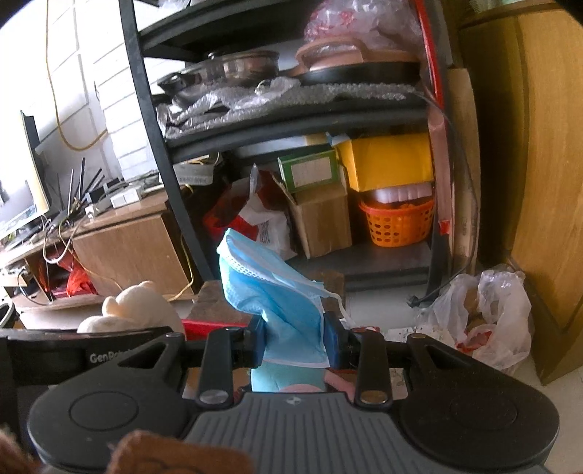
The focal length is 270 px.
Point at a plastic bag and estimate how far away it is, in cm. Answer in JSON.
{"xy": [251, 208], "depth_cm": 62.8}
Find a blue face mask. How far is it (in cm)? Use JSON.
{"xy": [259, 283], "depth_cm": 12.3}
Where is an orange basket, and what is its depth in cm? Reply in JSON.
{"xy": [405, 226], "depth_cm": 63.5}
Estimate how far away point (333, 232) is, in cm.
67.5
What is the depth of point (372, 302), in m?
0.67
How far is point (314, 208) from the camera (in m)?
0.63
